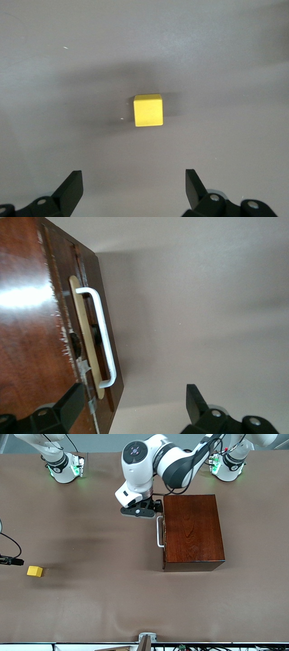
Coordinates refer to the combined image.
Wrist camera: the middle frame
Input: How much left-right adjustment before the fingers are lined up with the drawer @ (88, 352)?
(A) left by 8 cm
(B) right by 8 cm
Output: (A)
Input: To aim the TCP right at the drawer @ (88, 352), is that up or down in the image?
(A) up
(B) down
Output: (A)
